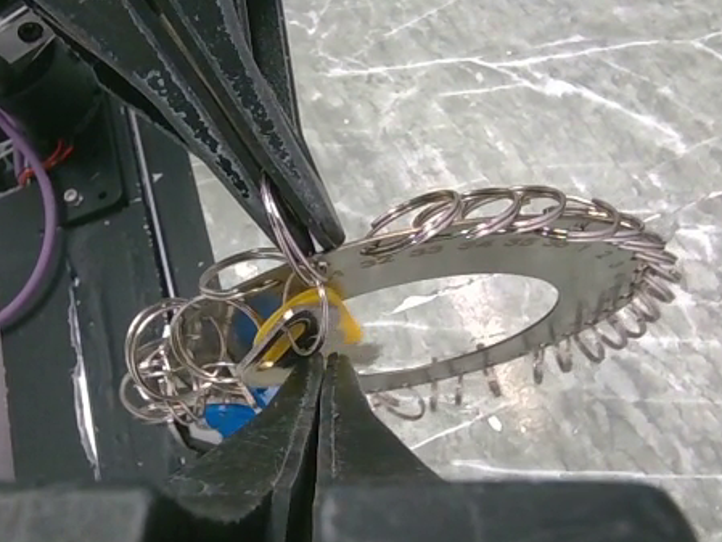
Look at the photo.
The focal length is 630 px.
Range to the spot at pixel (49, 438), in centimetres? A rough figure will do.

39

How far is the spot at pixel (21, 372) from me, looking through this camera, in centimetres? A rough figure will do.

41

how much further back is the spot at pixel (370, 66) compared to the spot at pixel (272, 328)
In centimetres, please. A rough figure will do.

34

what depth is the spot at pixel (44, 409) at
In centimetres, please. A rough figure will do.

40

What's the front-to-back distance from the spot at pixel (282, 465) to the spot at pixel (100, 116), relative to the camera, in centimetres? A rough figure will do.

40

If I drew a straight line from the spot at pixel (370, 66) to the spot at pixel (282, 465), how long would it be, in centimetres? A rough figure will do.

43

